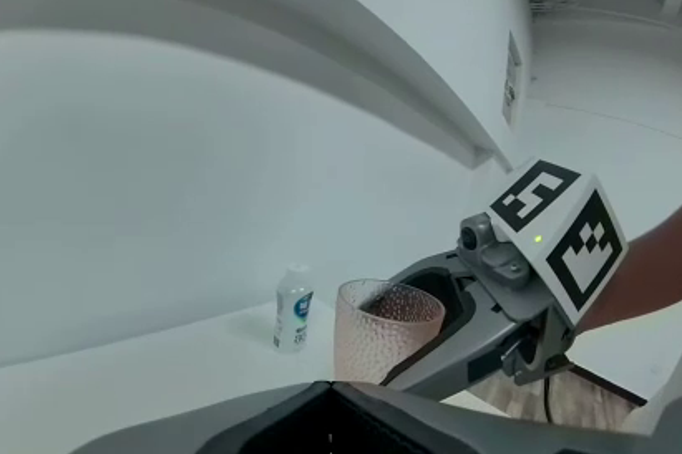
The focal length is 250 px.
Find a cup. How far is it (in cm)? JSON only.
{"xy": [385, 327], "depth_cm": 14.4}
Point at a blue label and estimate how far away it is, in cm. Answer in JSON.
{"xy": [292, 309], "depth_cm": 43.9}
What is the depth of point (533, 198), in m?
0.13
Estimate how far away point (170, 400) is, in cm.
32.0
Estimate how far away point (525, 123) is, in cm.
163.5
